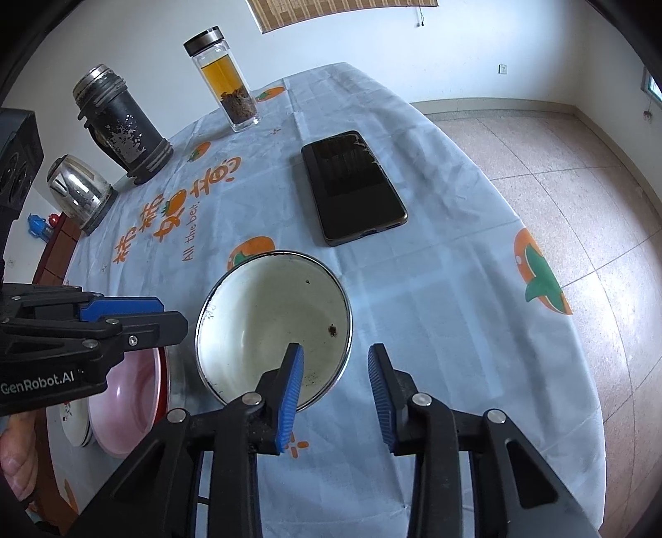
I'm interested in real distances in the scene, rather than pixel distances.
dist the point at (338, 436) to the point at (181, 396)?
Answer: About 14.5 cm
The point at (338, 436) closer than the point at (211, 243)? (Y/N)
Answer: Y
Find the distance between the point at (181, 396) and the camera.
Answer: About 18.4 cm
I'm checking: the point at (194, 232) further than 20 cm from the camera? (Y/N)
Answer: Y
From this vantage point, how far off is the point at (488, 191)?
Answer: About 20.2 cm
